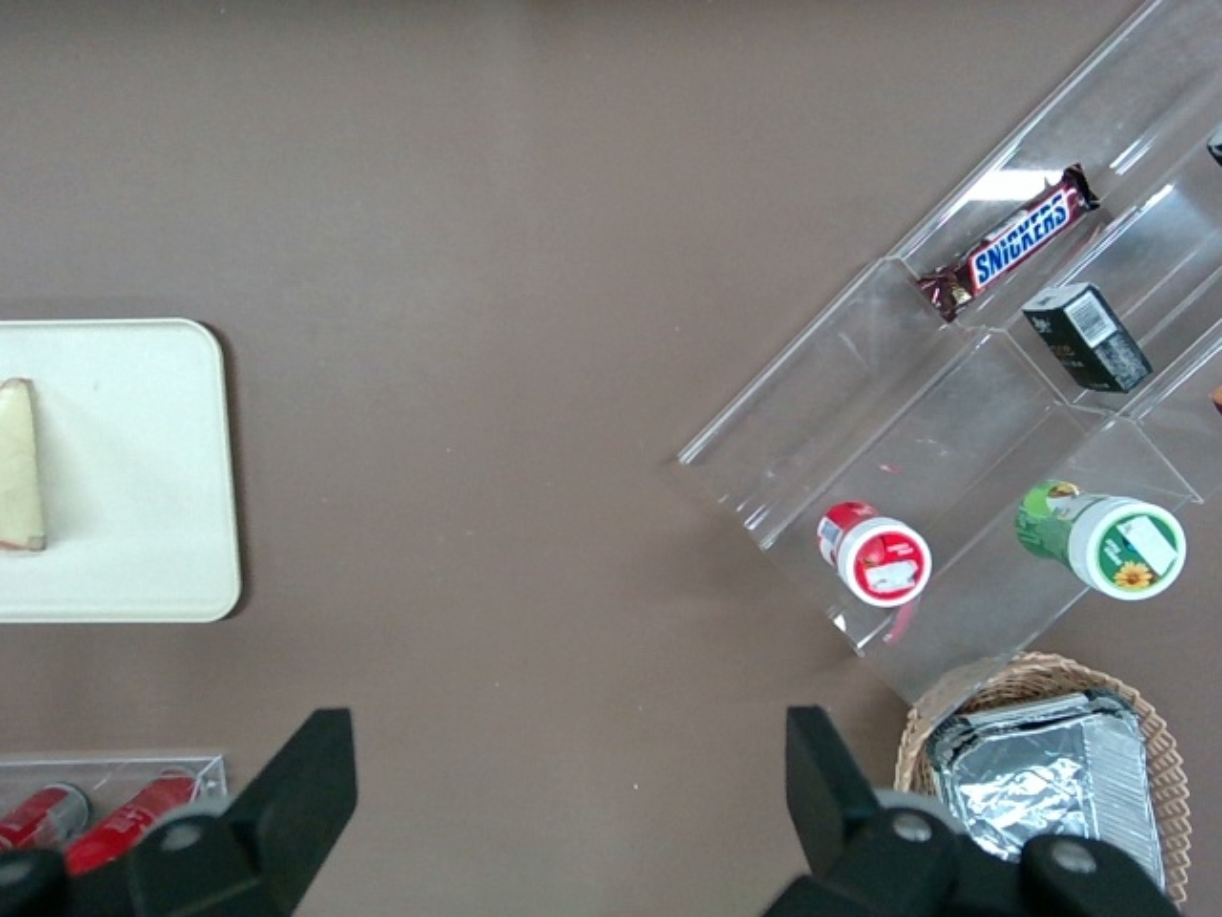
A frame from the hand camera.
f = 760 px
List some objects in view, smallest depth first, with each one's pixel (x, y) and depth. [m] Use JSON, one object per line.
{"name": "red white container", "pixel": [884, 562], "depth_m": 0.417}
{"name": "black box", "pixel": [1074, 319], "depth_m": 0.462}
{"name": "chocolate bar", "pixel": [938, 295], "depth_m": 0.543}

